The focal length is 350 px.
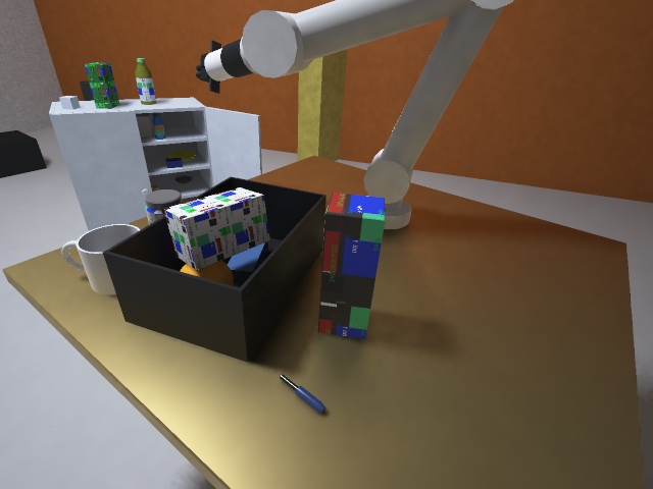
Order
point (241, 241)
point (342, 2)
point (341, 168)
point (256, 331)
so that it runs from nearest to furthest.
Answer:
point (256, 331), point (241, 241), point (342, 2), point (341, 168)

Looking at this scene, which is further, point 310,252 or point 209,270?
point 310,252

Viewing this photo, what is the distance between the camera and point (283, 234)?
0.717 metres

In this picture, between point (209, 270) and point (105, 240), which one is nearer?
point (209, 270)

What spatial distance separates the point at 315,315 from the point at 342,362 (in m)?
0.096

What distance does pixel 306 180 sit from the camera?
1.021m

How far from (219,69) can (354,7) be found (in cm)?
29.8

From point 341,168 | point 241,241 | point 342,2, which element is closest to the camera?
point 241,241

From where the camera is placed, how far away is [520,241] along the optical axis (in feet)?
2.576

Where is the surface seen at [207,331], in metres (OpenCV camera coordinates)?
(-0.155, 0.114, 0.460)

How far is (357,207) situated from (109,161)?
1471 mm

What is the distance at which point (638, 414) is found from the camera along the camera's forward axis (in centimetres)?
43.2

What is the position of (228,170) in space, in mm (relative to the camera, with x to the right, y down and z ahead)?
(-480, -360, 1718)

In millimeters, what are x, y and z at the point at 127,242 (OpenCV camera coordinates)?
(-271, -2, 479)

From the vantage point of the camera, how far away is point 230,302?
0.417 meters

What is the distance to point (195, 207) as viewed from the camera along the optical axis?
0.485 m

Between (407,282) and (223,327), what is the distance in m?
0.335

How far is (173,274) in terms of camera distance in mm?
426

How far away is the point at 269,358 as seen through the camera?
0.472 metres

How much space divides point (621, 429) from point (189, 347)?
0.542 metres

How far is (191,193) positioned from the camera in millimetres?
1781

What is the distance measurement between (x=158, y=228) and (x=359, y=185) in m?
0.611
